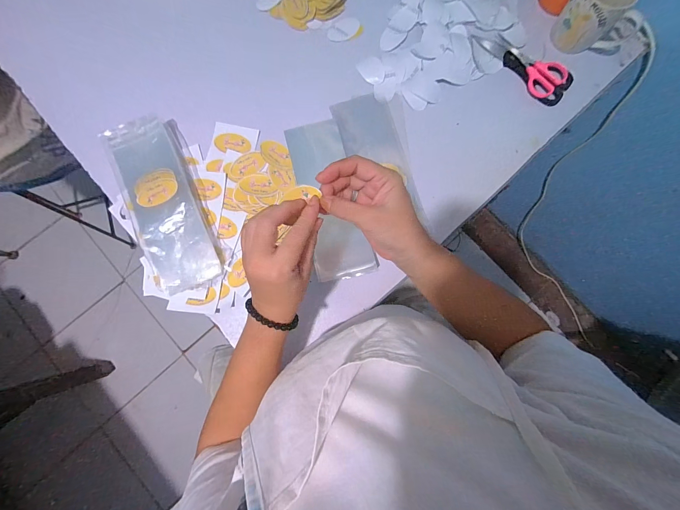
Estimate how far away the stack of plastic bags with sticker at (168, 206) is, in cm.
45.9
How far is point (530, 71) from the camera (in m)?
0.505
